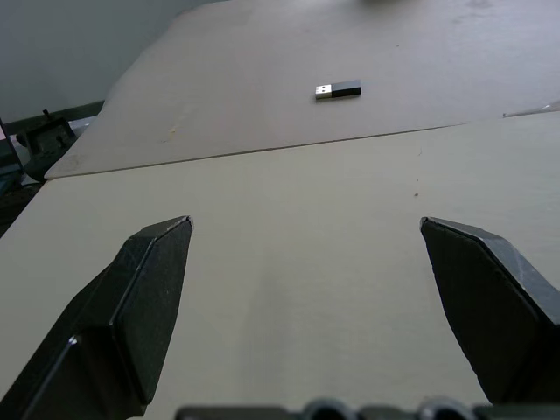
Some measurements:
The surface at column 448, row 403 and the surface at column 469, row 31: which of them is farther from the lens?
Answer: the surface at column 469, row 31
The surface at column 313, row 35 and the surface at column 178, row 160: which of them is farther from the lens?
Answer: the surface at column 313, row 35
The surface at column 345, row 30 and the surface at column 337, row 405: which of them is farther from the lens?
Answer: the surface at column 345, row 30
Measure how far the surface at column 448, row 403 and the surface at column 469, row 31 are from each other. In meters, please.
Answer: approximately 0.342 meters
